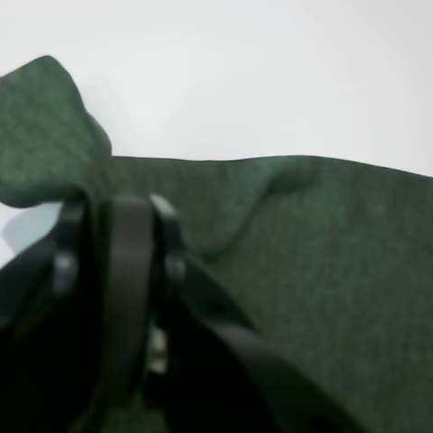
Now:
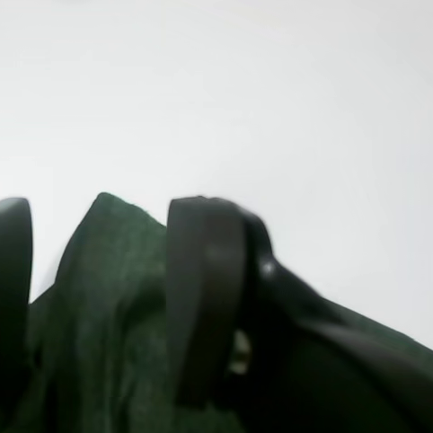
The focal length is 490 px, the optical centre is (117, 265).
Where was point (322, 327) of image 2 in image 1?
on the gripper
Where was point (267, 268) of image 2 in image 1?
on the gripper
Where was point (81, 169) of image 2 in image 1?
out of view
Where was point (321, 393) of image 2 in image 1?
on the gripper
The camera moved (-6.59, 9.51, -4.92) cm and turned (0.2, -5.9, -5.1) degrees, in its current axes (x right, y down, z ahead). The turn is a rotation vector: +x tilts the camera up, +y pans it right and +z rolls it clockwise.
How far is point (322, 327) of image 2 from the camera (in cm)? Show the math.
Match in image 1: it moves with the camera, so can't triangulate
Estimated depth ≈ 7.9 cm
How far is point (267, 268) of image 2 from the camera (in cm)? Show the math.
Match in image 1: it moves with the camera, so can't triangulate
Estimated depth ≈ 8.9 cm
